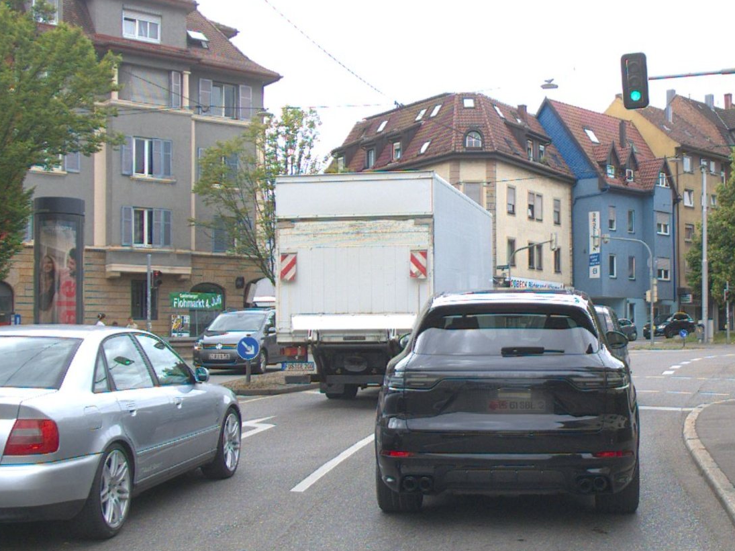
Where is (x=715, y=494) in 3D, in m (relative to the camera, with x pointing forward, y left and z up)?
(8.58, -2.84, -1.71)

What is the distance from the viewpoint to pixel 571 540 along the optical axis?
23.5 ft

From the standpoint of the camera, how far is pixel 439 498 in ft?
24.7

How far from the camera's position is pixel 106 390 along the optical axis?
7.63 metres

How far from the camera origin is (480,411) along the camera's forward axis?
7254mm

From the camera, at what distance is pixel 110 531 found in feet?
24.0

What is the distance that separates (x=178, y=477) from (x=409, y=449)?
7.27ft

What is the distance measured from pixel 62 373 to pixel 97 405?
1.02ft

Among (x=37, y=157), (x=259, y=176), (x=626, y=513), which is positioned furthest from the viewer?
(x=259, y=176)

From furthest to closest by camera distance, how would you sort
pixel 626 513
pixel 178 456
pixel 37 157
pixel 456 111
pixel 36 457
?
pixel 456 111, pixel 37 157, pixel 178 456, pixel 626 513, pixel 36 457

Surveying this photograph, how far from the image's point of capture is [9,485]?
21.3 ft

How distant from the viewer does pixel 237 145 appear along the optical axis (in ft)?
168

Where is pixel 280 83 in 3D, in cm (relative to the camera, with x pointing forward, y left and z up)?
(5828, 453, 965)

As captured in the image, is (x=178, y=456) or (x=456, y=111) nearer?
(x=178, y=456)

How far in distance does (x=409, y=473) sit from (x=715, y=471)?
11.3 ft

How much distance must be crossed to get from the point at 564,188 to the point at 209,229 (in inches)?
1177

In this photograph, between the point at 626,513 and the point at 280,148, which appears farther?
the point at 280,148

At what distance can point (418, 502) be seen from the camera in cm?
787

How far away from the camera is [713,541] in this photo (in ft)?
22.7

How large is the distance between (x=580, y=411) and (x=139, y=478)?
10.3 ft

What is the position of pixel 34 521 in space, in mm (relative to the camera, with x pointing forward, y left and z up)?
(6639, 1963, -1392)

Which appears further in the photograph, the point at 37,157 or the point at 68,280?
the point at 68,280

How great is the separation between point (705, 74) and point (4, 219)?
18251 millimetres
